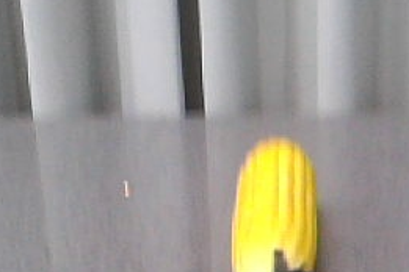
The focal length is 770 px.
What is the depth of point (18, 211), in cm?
53.6
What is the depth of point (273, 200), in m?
0.419
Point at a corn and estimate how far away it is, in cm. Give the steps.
Location: (278, 210)
Opposite edges: (232, 215), (318, 215)
Apparent size = 318 - 232 = 86 px
Real size ≈ 4.8 cm
Distance = focal length · real size / apparent size = 770 · 4.8 / 86 = 43.0 cm
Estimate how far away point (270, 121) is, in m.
0.744
